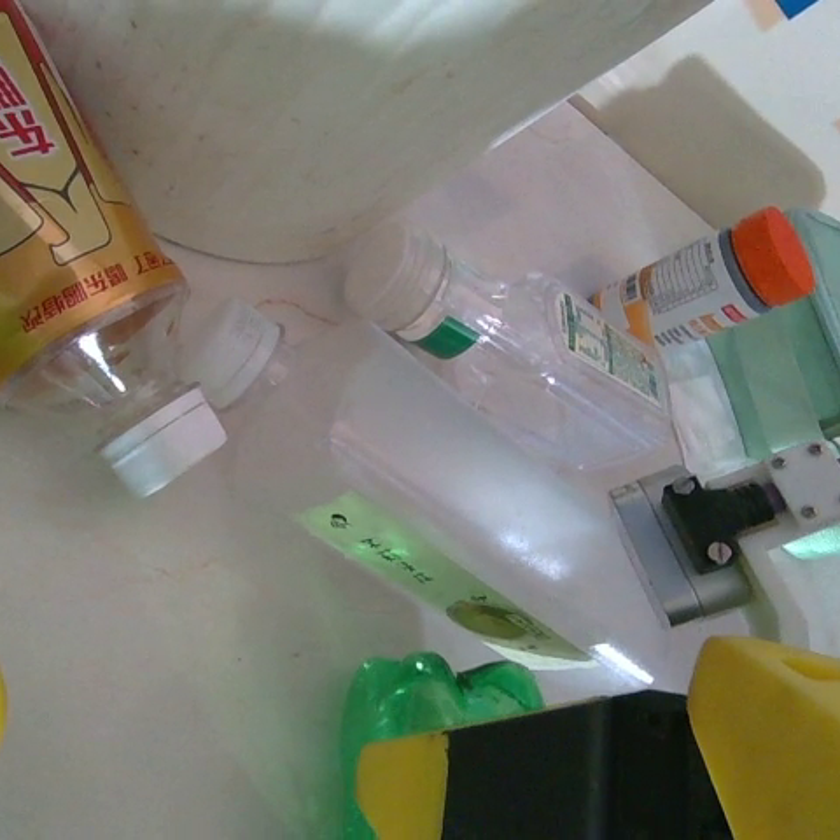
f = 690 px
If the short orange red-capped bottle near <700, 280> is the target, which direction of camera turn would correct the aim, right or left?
Right
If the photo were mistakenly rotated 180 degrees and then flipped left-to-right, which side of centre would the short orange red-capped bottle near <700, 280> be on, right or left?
Right
